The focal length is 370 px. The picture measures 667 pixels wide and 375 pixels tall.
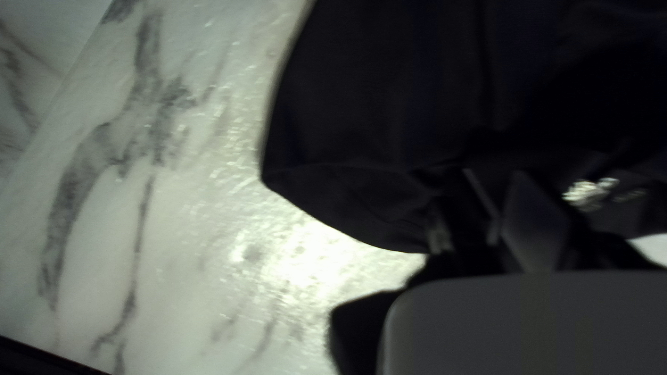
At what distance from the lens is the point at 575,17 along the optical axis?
219 mm

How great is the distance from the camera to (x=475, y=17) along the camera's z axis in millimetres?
215

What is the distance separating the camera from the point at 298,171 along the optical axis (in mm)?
234

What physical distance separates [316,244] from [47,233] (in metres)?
0.171

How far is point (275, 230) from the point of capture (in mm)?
261

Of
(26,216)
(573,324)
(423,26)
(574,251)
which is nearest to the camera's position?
(573,324)

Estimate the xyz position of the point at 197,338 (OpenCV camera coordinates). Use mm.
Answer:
(-107, 111, 294)

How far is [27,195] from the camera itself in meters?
0.223

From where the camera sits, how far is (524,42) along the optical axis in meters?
0.220

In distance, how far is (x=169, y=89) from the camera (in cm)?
21.0

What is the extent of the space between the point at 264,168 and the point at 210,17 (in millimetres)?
87

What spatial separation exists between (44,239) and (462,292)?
26.5 centimetres

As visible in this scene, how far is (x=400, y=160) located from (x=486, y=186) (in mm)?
61

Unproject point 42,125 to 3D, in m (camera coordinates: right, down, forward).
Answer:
(-0.162, -0.039, 0.208)

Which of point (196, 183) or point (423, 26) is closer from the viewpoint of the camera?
point (423, 26)

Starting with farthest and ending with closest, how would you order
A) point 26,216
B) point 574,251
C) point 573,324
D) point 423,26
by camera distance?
1. point 26,216
2. point 423,26
3. point 574,251
4. point 573,324

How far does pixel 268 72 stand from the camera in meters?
0.215

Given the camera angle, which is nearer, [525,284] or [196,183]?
[525,284]

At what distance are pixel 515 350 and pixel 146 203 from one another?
23.1 centimetres

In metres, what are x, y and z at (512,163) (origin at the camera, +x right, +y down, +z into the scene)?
(0.113, -0.021, 0.238)

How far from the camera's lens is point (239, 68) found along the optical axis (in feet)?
0.693

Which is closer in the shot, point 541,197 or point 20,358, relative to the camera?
point 541,197
